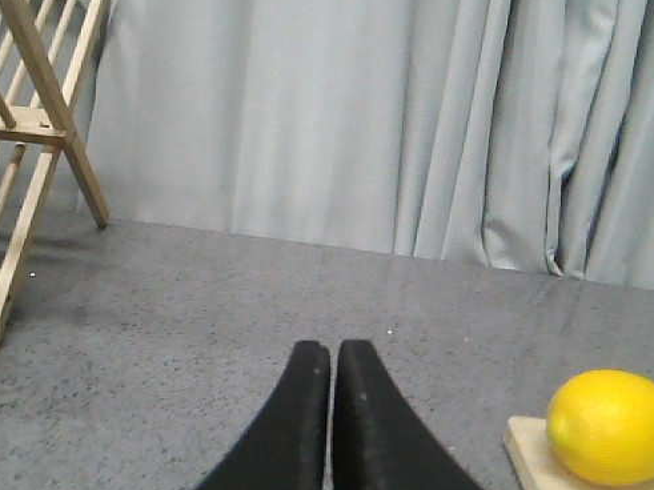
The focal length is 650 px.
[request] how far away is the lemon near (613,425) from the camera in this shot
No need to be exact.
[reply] 385 millimeters.
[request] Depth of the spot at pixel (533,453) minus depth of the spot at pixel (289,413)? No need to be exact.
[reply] 345 millimeters.
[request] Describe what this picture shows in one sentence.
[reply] Dark gripper fingers reach over a speckled grey surface, with a wooden rack at the left, a smooth yellow rounded object on a pale board at the right, and pale grey curtains behind.
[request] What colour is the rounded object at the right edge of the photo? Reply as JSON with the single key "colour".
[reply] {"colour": "yellow"}
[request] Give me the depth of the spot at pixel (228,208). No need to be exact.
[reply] 790 millimeters.
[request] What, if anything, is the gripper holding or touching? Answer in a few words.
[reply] Nothing that can be seen
